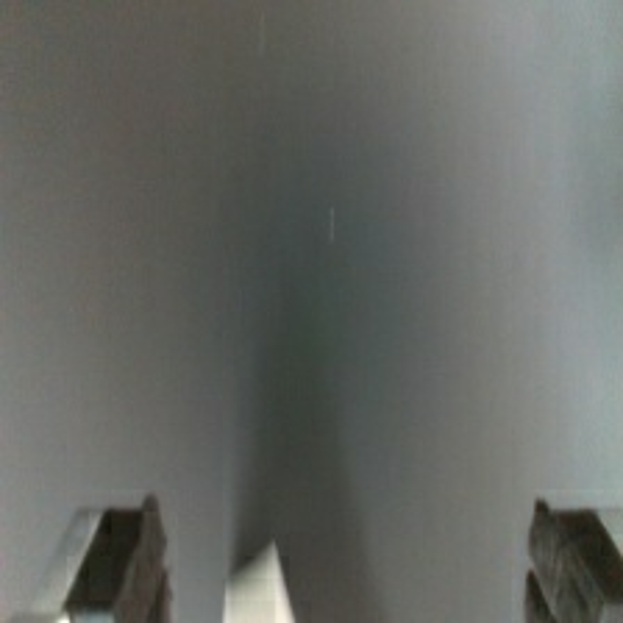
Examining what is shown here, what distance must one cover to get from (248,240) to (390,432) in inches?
2.84

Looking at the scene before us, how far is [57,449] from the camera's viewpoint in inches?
6.64

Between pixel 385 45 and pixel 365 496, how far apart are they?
10.0cm

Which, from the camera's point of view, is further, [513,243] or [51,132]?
[513,243]

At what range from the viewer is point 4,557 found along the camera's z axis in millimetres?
173

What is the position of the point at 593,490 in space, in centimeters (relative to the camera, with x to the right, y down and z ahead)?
(12.0, 4.5, 19.1)

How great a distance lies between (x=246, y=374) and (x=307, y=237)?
0.04 metres

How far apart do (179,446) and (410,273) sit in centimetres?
9.8

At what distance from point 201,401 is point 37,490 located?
2.60 inches

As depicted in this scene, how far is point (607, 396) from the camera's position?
0.18m

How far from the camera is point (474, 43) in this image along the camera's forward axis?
162mm

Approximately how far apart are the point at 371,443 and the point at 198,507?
7.1 centimetres

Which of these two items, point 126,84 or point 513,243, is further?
point 513,243

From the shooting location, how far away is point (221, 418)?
172 millimetres

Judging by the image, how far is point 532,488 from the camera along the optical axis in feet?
0.61

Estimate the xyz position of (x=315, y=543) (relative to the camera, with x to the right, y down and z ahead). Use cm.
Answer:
(0.0, 5.5, 18.3)

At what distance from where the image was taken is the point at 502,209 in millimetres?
171

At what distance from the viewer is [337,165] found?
6.45 inches

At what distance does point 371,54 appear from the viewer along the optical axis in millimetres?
159

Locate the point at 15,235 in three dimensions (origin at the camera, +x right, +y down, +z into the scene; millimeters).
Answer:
(-107, -14, 157)
